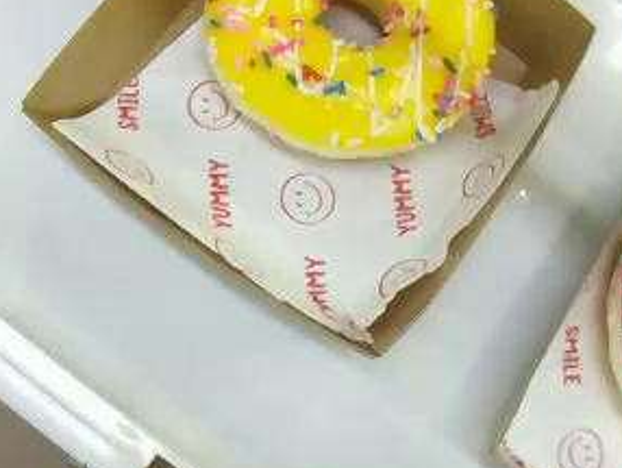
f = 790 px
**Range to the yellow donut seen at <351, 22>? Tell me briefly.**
0.256 meters or so.

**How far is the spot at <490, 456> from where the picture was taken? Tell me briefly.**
Close to 0.243 meters.

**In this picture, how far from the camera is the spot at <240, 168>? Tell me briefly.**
0.248 meters from the camera.

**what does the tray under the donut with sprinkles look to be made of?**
brown cardboard

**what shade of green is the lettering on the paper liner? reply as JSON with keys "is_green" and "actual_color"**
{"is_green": false, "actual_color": "red"}

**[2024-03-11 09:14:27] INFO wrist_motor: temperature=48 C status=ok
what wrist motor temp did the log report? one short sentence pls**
The log reported a wrist motor temperature of 48 C.

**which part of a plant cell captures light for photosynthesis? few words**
the chloroplast

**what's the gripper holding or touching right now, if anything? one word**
Nothing

